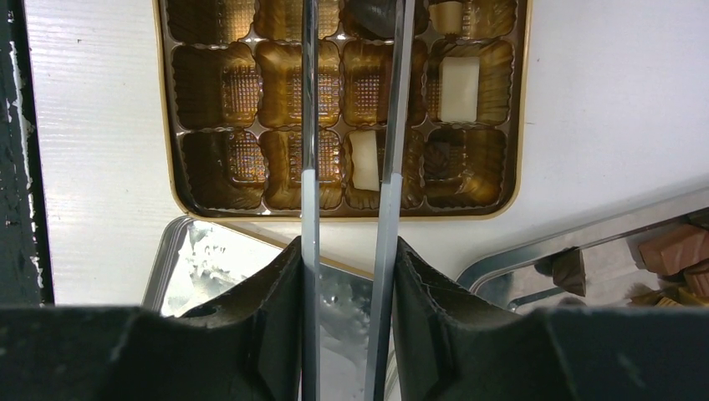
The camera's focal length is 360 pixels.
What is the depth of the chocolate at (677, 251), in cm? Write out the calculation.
Physical size ≈ 2.4 cm
Edge pixels: (669, 232), (685, 268)
Size in the image = sqrt((685 - 669)^2 + (268 - 232)^2) = 39 px
Depth = focal length * physical size / size in the image = 360 * 2.4 / 39 = 22.2 cm
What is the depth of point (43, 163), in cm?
24.5
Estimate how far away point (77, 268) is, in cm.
25.8
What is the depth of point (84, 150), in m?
0.243
